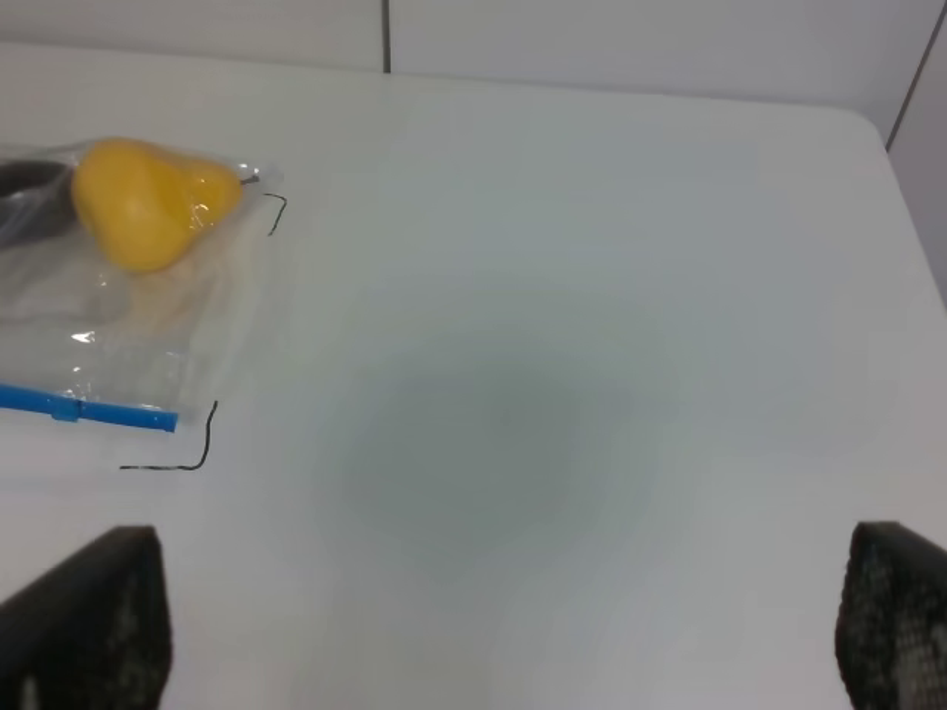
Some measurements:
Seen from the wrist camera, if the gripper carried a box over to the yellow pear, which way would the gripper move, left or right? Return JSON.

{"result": "left"}

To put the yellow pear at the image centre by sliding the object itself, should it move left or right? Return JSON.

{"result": "right"}

